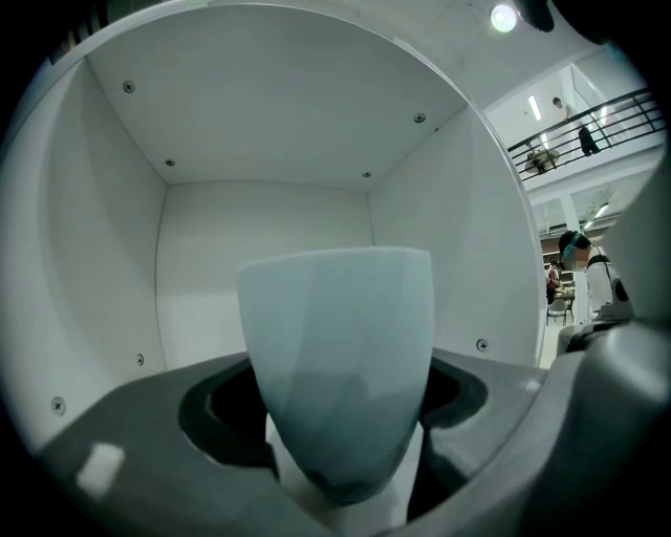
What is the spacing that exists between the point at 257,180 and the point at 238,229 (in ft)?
0.300

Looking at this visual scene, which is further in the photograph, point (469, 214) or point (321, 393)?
point (469, 214)

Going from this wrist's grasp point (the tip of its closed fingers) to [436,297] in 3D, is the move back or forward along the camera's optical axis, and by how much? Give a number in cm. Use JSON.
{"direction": "forward", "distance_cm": 7.7}

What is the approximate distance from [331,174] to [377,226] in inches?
5.02

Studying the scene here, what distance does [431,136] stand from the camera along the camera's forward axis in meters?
0.157

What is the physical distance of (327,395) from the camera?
61mm

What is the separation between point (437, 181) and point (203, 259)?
0.340 meters

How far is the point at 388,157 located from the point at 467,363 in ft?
0.883

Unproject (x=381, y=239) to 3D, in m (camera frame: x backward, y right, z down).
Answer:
(-0.290, 0.084, -0.056)

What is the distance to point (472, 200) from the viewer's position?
132 millimetres

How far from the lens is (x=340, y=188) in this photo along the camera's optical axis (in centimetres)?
28.9

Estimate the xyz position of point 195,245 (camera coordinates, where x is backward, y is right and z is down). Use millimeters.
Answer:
(-189, -210, -35)

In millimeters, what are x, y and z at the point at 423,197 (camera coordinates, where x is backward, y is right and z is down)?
(-193, 120, -100)

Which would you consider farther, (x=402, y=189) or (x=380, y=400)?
(x=402, y=189)

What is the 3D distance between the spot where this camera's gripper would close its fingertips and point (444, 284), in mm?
148

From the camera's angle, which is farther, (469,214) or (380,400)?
(469,214)

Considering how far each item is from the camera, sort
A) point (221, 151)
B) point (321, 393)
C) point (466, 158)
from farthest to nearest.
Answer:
point (221, 151) → point (466, 158) → point (321, 393)

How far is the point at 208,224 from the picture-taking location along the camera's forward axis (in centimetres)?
19.8

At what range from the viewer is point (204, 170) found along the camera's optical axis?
0.576 ft

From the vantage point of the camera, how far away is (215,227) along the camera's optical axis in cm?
20.3

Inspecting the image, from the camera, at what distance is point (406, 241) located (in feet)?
0.764

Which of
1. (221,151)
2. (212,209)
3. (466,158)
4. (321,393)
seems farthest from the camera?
(212,209)

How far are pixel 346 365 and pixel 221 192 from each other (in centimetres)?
29.2

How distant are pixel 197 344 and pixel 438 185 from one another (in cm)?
39.8

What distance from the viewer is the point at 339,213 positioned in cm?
28.4

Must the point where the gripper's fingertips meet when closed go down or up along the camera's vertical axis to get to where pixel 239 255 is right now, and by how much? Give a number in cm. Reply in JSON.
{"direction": "up", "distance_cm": 7.4}

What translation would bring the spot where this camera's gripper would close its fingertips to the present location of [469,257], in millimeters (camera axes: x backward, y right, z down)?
(-34, 138, -66)
